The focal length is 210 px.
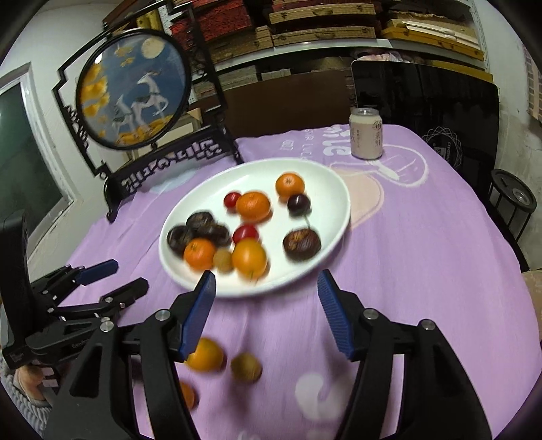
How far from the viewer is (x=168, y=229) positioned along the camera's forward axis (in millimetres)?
277

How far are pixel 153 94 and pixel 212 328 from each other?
476 mm

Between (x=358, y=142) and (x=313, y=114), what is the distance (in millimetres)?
748

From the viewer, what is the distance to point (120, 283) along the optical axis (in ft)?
0.825

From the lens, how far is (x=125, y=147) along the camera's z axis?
40.1 centimetres

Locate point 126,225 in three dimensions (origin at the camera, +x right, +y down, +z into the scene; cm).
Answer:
(-30.4, 0.9, 37.0)

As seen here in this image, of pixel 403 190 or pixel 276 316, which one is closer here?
pixel 276 316

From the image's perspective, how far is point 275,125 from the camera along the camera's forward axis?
1.048 meters

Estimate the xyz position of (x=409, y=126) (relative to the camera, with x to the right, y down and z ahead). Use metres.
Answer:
(0.702, -0.474, 0.789)

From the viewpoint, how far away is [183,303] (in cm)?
8.3

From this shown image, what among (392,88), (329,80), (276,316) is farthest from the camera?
(329,80)

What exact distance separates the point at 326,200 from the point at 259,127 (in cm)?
95.3

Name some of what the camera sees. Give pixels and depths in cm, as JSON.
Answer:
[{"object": "tablecloth", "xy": [423, 264], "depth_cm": 16.8}, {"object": "fruit-filled plate", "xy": [334, 189], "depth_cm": 26.4}, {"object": "small round fruit", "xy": [246, 367], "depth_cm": 13.2}]

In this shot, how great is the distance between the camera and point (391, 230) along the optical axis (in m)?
0.213

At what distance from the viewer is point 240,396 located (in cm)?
12.7

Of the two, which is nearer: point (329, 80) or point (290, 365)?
point (290, 365)

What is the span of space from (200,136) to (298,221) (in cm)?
34.5

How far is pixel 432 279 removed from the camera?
0.152 meters
